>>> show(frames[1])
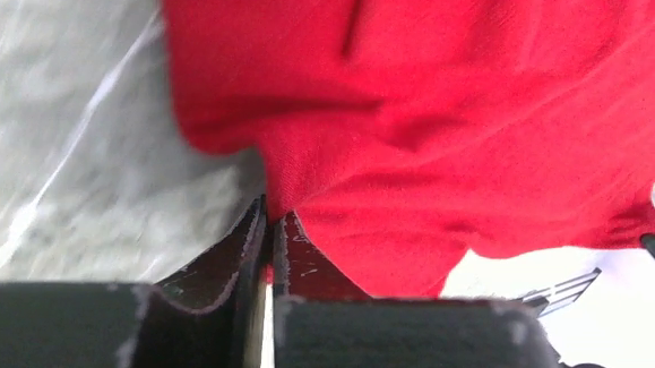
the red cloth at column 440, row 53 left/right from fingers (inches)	right 2.6
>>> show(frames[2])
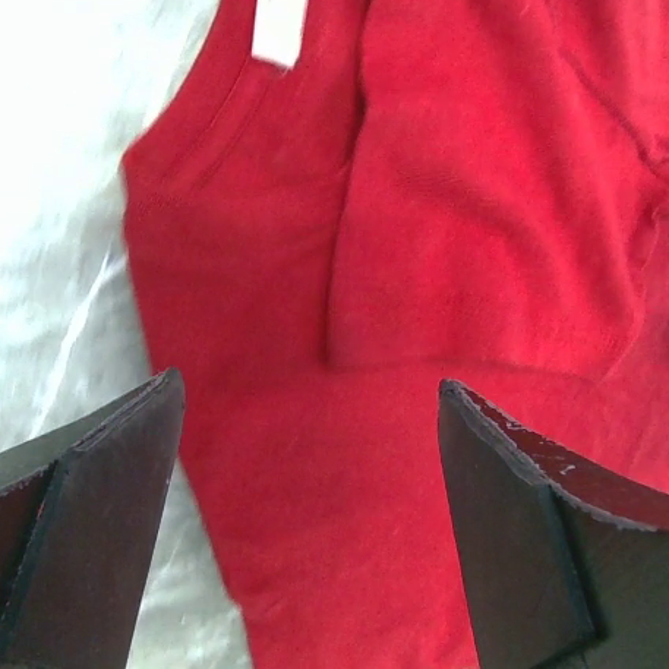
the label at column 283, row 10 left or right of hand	left
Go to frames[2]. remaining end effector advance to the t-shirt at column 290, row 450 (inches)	1.0
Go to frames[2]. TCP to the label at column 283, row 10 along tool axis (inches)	4.7
